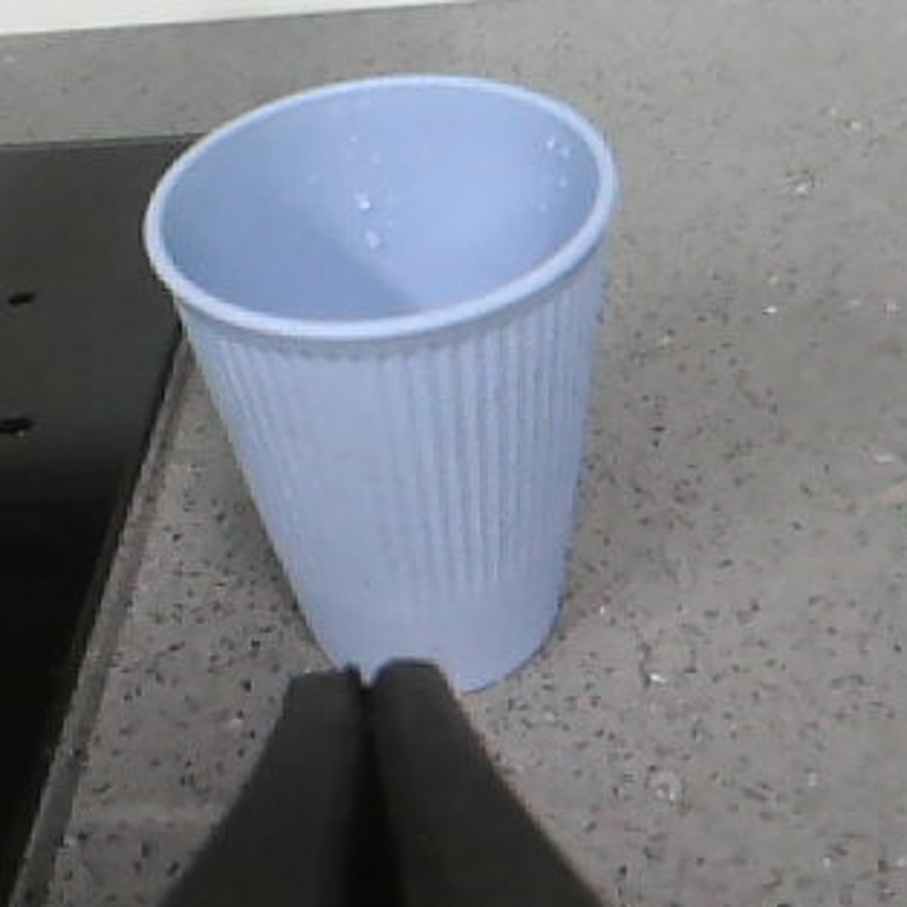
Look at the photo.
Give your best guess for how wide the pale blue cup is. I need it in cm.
7.1 cm
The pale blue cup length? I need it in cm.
11.8 cm
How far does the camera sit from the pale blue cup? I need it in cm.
29.6 cm
